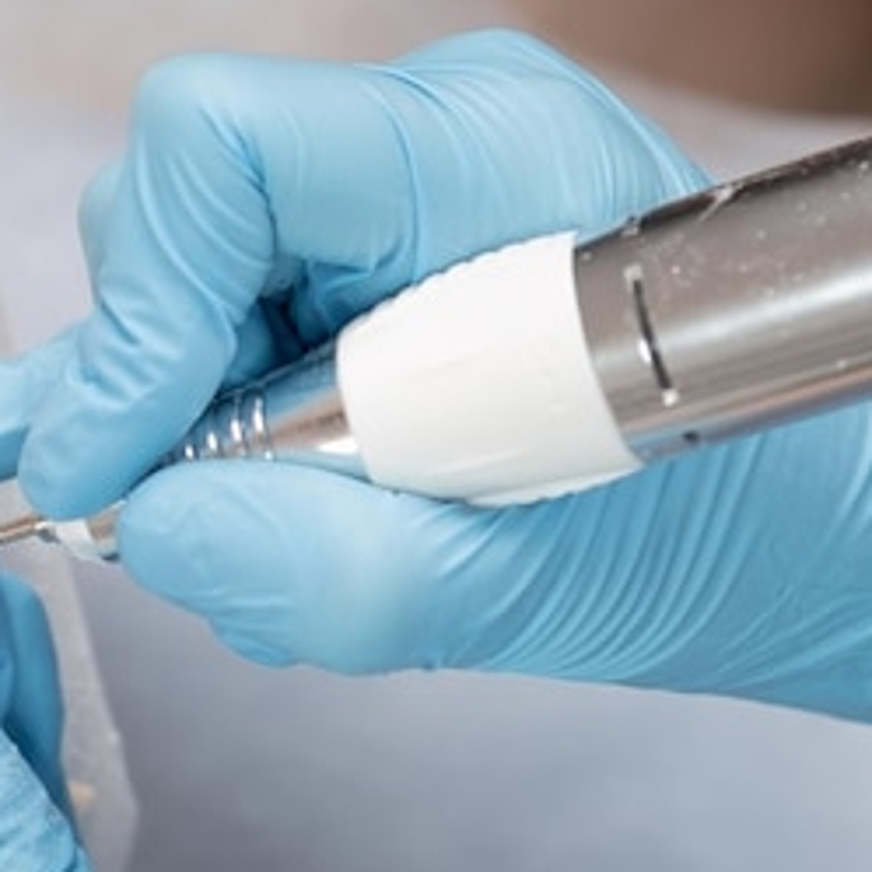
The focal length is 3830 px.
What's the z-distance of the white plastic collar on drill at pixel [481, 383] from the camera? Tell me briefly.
The depth is 393mm.

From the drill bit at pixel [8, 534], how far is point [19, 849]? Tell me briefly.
The distance is about 42mm.

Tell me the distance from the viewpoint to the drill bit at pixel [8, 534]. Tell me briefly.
Approximately 425mm.

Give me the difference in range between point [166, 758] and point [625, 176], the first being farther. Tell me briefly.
Around 129mm, I think.

